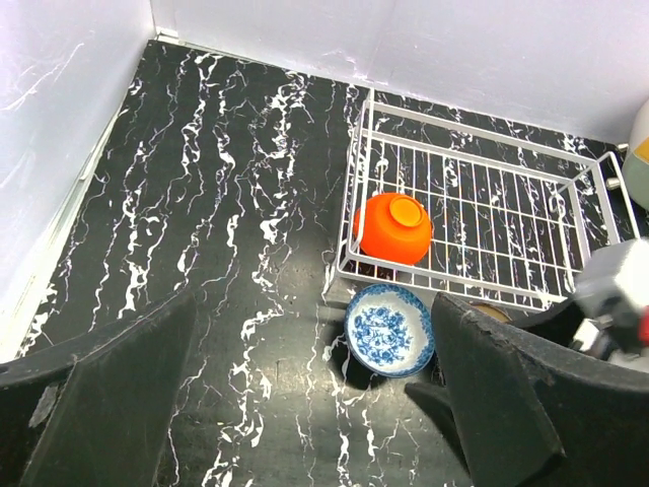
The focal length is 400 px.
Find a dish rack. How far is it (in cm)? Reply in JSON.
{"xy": [512, 244], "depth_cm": 66.2}
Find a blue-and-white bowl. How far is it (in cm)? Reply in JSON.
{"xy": [388, 327], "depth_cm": 53.5}
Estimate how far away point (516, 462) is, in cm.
8.9
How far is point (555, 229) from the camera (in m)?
0.698
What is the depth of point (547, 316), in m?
0.267
